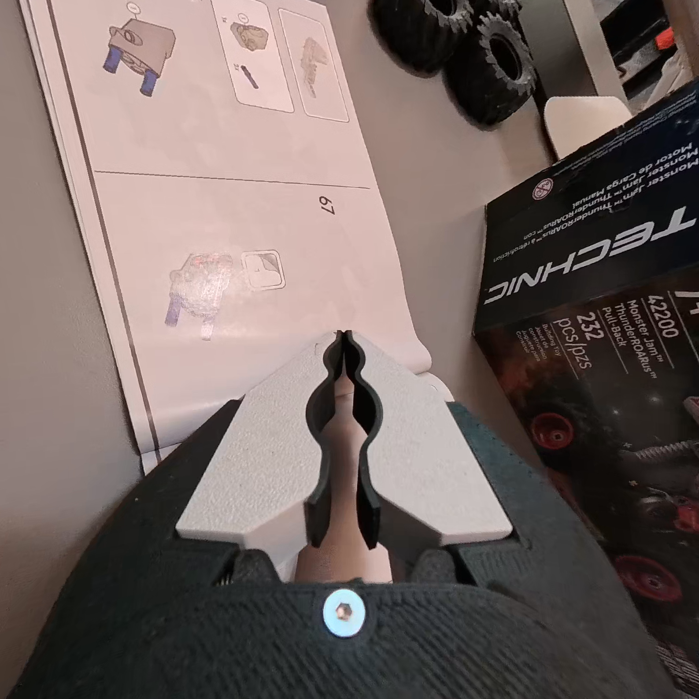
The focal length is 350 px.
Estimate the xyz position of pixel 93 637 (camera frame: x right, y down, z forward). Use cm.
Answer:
(-3.6, 4.1, 4.8)

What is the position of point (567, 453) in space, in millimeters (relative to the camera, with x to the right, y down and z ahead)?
(117, 56, 190)

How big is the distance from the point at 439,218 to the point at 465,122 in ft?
0.263

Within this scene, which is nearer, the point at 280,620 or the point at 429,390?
the point at 280,620

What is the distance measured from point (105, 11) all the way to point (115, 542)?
0.596ft

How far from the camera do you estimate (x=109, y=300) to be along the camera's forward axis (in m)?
0.117

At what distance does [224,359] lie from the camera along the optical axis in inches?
5.05

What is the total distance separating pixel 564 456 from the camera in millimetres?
193

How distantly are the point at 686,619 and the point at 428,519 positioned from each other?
234 mm

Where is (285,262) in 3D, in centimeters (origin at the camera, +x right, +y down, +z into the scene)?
(-2.7, -3.5, 14.7)

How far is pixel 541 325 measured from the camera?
0.168 meters

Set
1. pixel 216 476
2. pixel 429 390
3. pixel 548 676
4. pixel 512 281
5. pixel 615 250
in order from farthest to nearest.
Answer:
pixel 512 281, pixel 615 250, pixel 429 390, pixel 216 476, pixel 548 676

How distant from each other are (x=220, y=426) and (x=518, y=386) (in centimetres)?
16.4

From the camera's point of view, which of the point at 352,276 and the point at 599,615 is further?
the point at 352,276

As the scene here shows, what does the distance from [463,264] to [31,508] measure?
212 mm

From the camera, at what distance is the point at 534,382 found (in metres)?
0.185

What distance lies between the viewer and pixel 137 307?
120 mm

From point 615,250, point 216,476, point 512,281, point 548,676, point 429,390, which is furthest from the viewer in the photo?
point 512,281

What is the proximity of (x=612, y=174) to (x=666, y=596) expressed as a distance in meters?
0.218

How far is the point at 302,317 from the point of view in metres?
0.145

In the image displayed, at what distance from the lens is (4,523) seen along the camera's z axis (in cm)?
9.4

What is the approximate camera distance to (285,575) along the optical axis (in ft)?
0.399
